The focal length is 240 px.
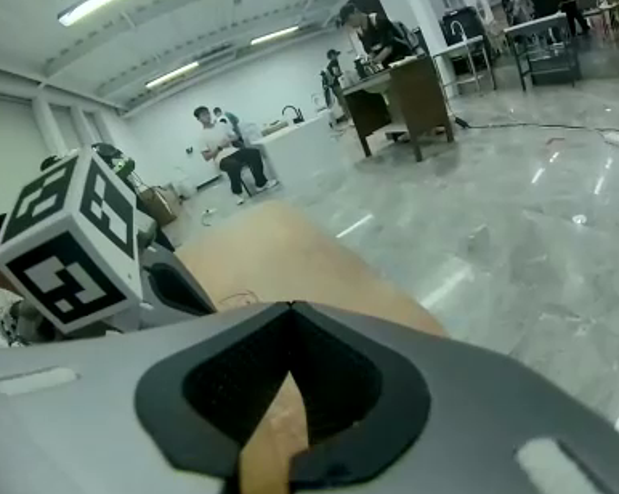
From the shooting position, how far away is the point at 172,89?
332.7cm

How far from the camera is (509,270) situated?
2.354 ft

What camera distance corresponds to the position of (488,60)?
2.136 metres

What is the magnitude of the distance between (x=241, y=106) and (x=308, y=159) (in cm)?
247.4

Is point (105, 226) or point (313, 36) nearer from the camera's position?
point (105, 226)

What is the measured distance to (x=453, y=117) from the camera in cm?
209.1

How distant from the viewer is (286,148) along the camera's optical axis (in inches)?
91.21

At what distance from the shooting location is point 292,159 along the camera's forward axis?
7.849ft

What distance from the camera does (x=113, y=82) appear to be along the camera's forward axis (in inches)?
107.01

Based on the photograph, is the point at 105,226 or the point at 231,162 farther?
the point at 231,162

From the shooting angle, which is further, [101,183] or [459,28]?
[459,28]

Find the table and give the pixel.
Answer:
(271, 242)

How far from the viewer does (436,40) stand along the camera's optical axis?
7.903 feet

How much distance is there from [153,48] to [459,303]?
15.359 feet

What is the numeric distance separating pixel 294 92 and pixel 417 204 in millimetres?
3887

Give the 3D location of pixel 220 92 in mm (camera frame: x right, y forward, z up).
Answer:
(-1619, 3586, 2745)

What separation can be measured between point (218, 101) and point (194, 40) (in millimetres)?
1199

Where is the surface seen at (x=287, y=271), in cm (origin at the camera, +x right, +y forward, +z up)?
(-4.0, 45.7, -4.7)
